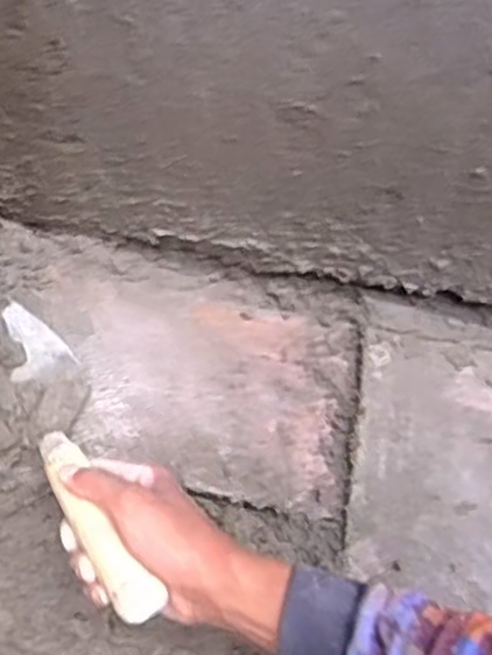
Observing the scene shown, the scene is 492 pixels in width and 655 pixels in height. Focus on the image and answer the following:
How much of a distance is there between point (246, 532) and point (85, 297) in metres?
0.217

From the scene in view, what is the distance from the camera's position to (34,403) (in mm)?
566

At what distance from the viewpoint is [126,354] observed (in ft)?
2.030

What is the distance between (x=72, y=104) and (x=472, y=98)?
24.4 centimetres

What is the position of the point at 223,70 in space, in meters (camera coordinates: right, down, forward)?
(-0.014, -0.153, 0.471)

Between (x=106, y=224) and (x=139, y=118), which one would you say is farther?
(x=106, y=224)

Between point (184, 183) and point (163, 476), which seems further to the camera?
point (184, 183)

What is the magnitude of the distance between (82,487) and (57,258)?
223 millimetres

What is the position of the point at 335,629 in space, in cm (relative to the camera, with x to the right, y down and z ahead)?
(4.4, 15.8, 44.0)

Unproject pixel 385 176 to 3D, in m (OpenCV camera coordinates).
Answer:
(0.088, -0.098, 0.531)

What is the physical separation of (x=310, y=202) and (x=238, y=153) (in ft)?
0.213

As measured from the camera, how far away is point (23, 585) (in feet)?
1.892

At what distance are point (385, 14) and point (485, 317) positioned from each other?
0.993 feet

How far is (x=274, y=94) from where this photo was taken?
48.1 cm

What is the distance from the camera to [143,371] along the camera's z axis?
0.615 metres

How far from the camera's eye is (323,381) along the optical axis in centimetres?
63.5

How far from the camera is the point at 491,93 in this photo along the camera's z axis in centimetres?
46.5

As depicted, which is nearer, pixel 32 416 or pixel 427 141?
pixel 427 141

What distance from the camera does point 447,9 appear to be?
16.49 inches

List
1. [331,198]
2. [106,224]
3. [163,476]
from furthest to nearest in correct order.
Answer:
[106,224] → [331,198] → [163,476]

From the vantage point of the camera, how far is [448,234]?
57.9 cm

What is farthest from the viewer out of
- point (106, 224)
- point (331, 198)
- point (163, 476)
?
point (106, 224)

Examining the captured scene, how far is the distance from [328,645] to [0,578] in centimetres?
25.7
